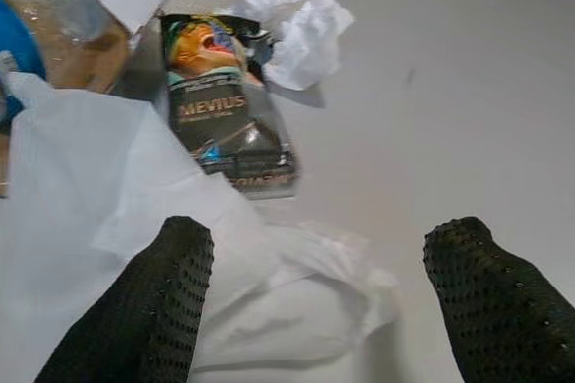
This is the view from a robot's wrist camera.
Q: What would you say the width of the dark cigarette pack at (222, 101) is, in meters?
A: Something like 0.048 m.
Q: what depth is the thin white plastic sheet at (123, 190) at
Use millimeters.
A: That's 124 mm.
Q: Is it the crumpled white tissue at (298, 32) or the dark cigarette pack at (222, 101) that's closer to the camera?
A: The dark cigarette pack is the nearer one.
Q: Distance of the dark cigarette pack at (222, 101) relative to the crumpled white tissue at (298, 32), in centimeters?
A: 8.7 cm
